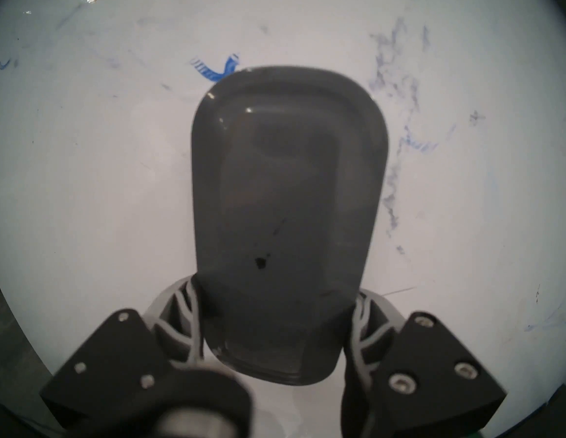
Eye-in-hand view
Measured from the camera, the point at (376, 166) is 3 inches away.
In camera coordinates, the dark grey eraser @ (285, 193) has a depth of 3 inches.
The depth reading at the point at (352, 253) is 3 inches.
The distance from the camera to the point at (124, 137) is 4 inches.
